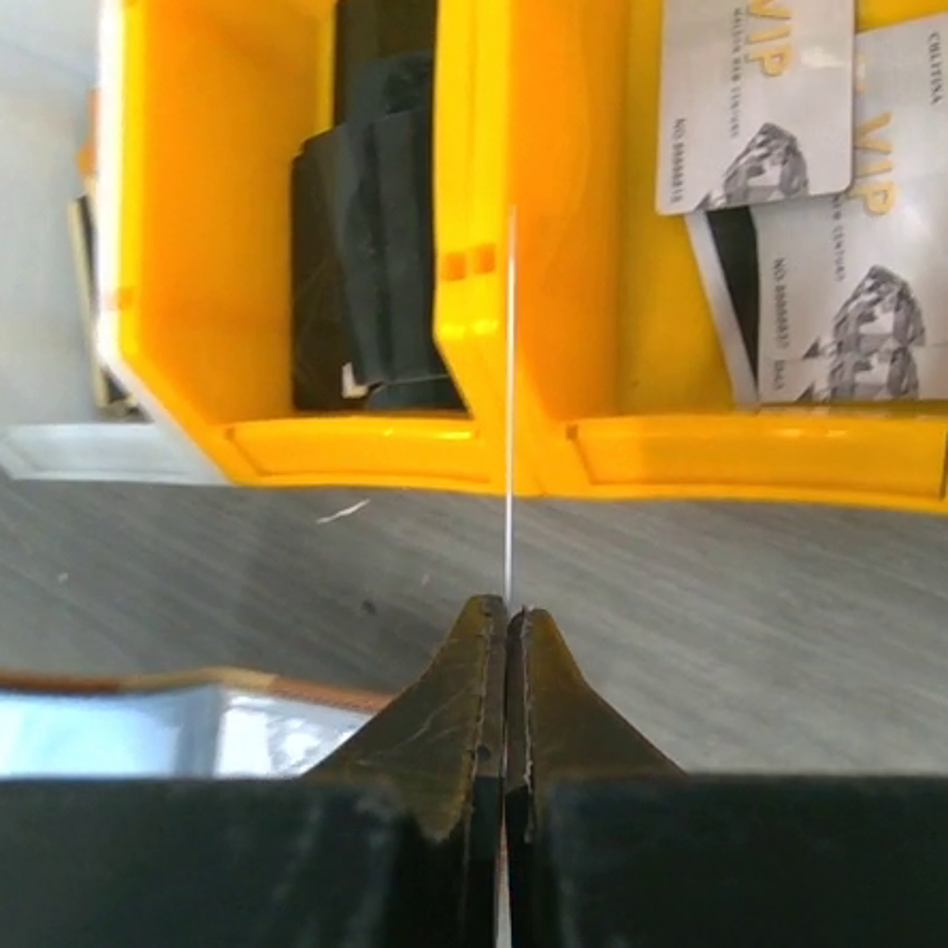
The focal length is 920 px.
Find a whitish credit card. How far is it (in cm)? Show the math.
Location: (757, 54)
Edges: (661, 107), (851, 107)
Apparent size = 851 - 661 = 190 px
Real size: about 5.3 cm
Distance = focal length * real size / apparent size = 920 * 5.3 / 190 = 25.7 cm
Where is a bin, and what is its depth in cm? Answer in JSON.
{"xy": [631, 427], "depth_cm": 23.6}
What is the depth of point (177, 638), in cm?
37.7
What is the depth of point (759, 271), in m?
0.257
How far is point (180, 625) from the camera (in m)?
0.376
